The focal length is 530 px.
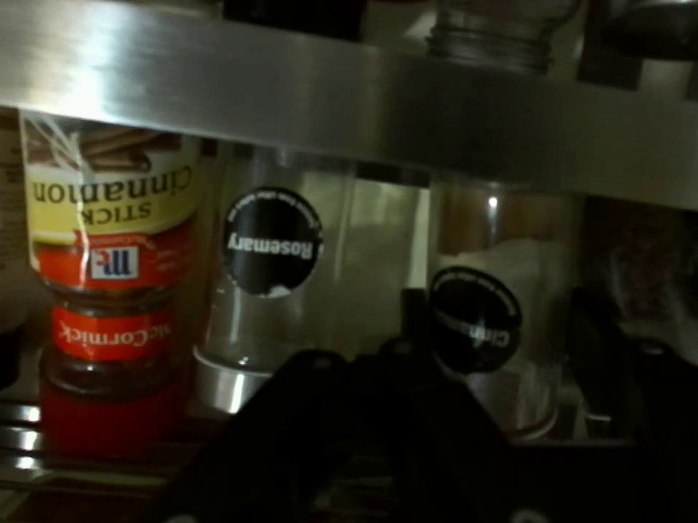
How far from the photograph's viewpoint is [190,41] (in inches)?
4.54

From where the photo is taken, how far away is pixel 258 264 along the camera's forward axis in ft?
0.499

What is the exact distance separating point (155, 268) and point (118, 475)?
0.078m

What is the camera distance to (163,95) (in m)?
0.117

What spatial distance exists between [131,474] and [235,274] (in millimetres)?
83

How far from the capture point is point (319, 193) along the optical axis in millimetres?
152

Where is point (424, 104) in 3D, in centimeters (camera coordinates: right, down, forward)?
(1.7, -3.5, 11.7)

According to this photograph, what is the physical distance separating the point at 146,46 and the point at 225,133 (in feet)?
0.076

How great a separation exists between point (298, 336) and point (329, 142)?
0.063m

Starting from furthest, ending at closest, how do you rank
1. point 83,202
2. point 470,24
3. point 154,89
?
1. point 470,24
2. point 83,202
3. point 154,89

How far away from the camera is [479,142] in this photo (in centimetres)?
11.9

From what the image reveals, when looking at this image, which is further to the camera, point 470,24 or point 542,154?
point 470,24

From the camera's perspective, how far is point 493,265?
13.9cm

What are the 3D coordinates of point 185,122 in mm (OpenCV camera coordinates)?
(-35, -30, 117)

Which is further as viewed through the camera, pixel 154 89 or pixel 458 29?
pixel 458 29

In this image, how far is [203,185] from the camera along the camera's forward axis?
166 millimetres

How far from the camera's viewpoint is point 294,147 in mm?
119

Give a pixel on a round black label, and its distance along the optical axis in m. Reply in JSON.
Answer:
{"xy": [500, 306], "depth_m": 0.141}
